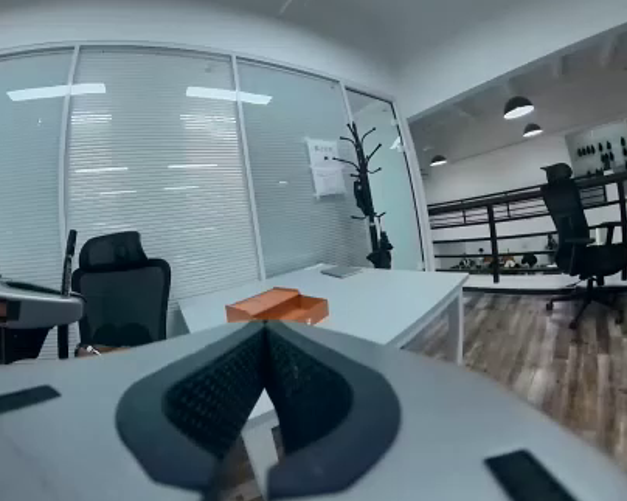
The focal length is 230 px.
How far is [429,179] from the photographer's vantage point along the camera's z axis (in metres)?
4.439

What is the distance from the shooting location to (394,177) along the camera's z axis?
2.547 m

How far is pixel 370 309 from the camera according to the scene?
0.843 metres

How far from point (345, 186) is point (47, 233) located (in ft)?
6.905

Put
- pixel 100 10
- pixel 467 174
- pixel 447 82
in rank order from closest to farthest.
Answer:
1. pixel 100 10
2. pixel 447 82
3. pixel 467 174

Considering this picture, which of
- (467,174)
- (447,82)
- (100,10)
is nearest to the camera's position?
(100,10)

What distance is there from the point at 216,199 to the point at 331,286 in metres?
0.841

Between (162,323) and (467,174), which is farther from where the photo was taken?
(467,174)

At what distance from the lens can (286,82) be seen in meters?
1.618

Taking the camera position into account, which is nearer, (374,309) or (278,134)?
(374,309)

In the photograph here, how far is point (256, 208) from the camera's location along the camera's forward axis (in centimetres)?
149.3

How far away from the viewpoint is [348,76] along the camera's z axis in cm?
209.1

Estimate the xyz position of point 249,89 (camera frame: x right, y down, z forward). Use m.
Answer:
(-0.439, -1.186, 1.421)

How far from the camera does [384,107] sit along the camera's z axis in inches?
99.30

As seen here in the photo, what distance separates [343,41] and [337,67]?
0.527m

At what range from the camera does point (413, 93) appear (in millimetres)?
2517

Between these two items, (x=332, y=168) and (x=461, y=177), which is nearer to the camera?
(x=332, y=168)

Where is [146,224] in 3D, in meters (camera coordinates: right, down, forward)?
(-0.911, -0.117, 1.081)

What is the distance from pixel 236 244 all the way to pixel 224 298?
1.232 feet

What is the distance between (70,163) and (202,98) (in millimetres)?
932

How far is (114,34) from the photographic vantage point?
790 mm

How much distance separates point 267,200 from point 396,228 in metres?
1.569

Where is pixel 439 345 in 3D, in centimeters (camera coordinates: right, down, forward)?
(111.9, 84.6, 200.6)
